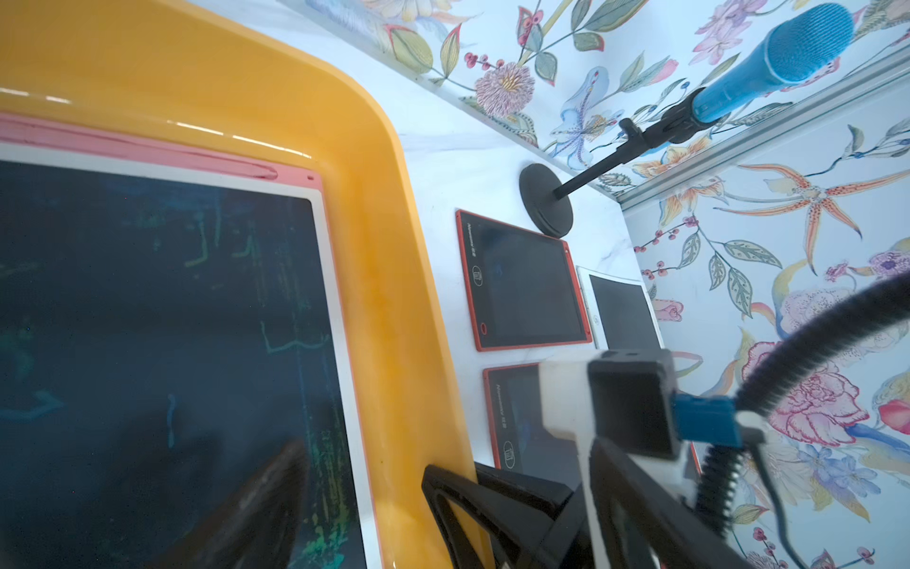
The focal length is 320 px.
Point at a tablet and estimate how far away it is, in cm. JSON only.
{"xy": [516, 263], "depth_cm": 38.0}
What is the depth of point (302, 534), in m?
0.170
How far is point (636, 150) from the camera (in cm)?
38.1
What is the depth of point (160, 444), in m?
0.146
